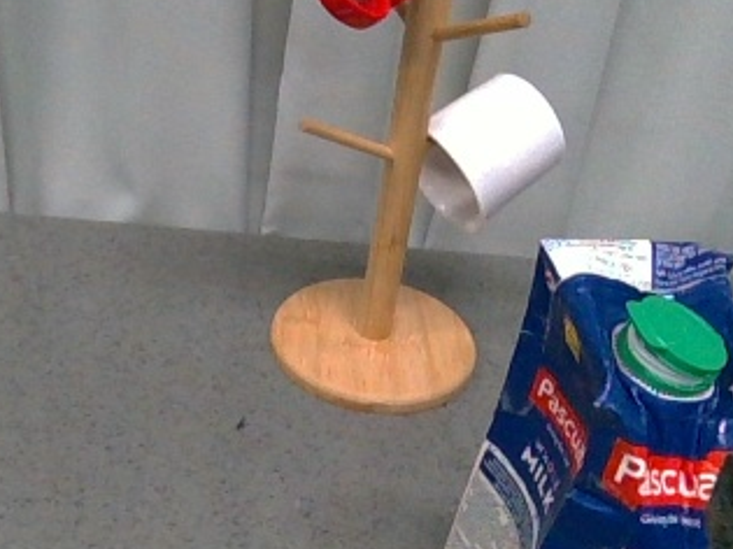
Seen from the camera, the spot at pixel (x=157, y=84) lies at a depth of 65 cm.
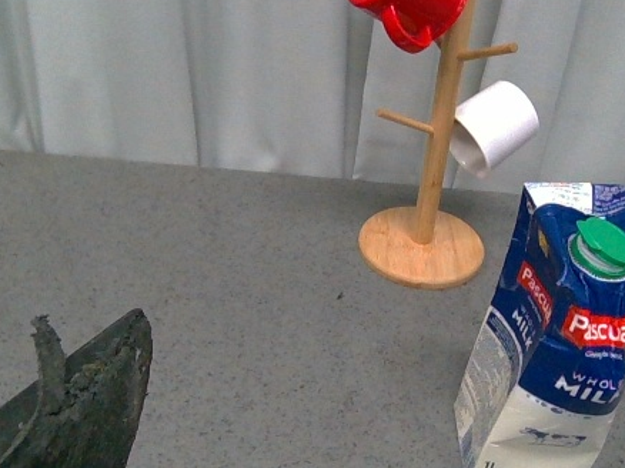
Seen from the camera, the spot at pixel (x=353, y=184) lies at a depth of 70 cm.
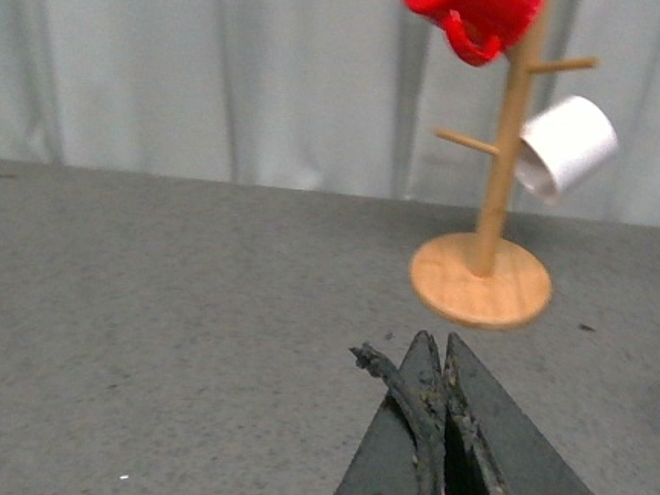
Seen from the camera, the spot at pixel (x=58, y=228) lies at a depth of 62 cm.
